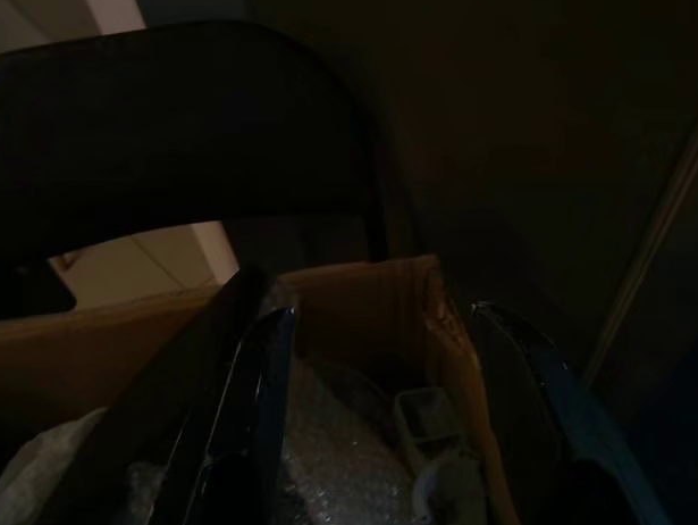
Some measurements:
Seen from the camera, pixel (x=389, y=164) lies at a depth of 49.0 cm.
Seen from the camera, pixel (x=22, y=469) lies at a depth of 38.5 cm.
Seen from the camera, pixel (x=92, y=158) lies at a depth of 42.3 cm.
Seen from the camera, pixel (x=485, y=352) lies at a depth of 10.3 cm.
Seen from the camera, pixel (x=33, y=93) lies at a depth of 40.3 cm.
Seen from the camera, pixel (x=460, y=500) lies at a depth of 30.4 cm.
